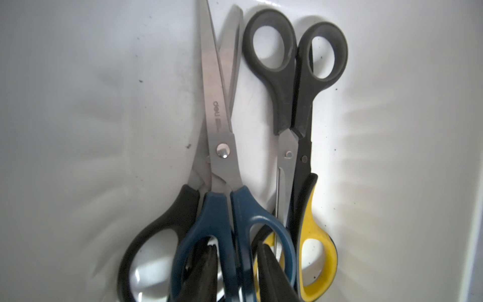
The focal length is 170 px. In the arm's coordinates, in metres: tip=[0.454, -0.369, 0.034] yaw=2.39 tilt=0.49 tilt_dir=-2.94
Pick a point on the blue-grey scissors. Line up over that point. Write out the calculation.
Blue-grey scissors: at (212, 223)
Spot straight below the gripper: (239, 250)
Offset right in the image ≈ -0.016 m
Offset up in the image ≈ 0.022 m
Image right, in the arm's axes = (cos(yaw), sin(yaw)) = (cos(2.39), sin(2.39)) = (-0.731, 0.683)
Image up, in the arm's axes = (-sin(yaw), cos(yaw)) = (-0.683, -0.731)
Move = offset right × image right + offset up × image up = -0.016 × (-0.731, 0.683) + 0.022 × (-0.683, -0.731) = (-0.003, -0.027) m
Goal = tip + move = (0.454, -0.369) + (-0.003, -0.027) = (0.451, -0.396) m
Distance to move = √((-0.003)² + (-0.027)²) = 0.027 m
Lined up already (within 0.02 m)? 0.027 ≥ 0.02, so no
